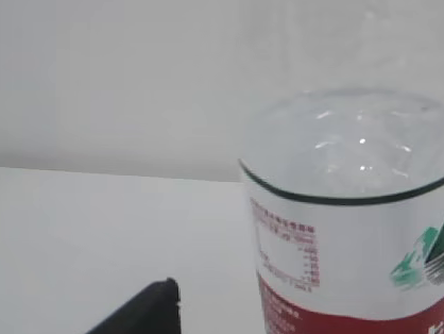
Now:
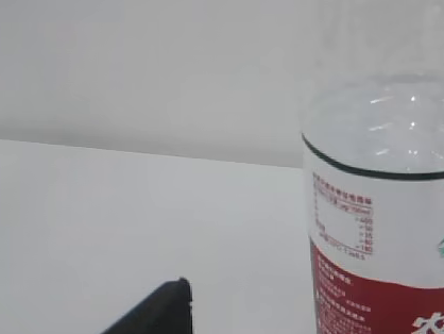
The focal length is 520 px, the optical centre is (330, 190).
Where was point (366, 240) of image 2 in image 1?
[312, 272]
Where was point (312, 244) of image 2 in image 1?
[259, 274]
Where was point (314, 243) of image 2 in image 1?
[260, 273]
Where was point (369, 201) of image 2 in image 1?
[311, 229]
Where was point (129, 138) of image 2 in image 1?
[78, 158]
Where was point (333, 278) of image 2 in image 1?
[280, 311]
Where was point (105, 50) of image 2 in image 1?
[48, 67]
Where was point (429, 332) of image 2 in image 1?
out of view
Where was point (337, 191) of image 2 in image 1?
[277, 219]
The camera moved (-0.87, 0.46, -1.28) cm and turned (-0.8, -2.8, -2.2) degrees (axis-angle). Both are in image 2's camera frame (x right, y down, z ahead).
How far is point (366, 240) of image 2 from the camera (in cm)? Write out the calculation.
In image 1: (312, 272)
Lens distortion: small
Without the rotation = (312, 272) rotated by (0.8, 2.8, 2.2) degrees = (334, 264)
Disparity in x = 334 − 366 = -32 px
Pixels from centre = 334 − 330 = 4 px
Depth = (focal length × move right − pixels from centre × move ahead) / disparity = (520 × (-0.87) − 4 × (-1.28)) / (-32) = (-452.4 − (-5.12)) / (-32) = -447.28 / (-32) = 14.0 cm
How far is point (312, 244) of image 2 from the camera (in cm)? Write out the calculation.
In image 1: (259, 274)
Lens distortion: small
Without the rotation = (259, 274) rotated by (0.8, 2.8, 2.2) degrees = (282, 264)
Disparity in x = 282 − 312 = -30 px
Pixels from centre = 282 − 330 = -48 px
Depth = (focal length × move right − pixels from centre × move ahead) / disparity = (520 × (-0.87) − (-48) × (-1.28)) / (-30) = (-452.4 − 61.44) / (-30) = -513.84 / (-30) = 17.1 cm
